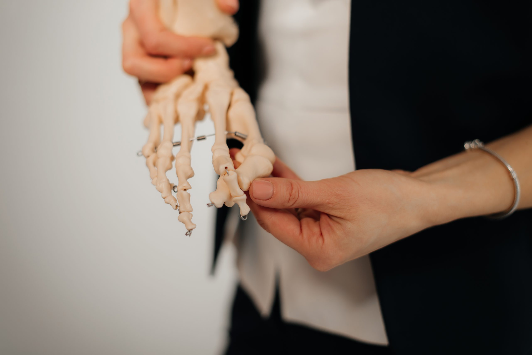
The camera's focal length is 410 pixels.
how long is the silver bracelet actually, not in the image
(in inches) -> 2.3in.
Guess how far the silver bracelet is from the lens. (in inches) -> 11.2in.
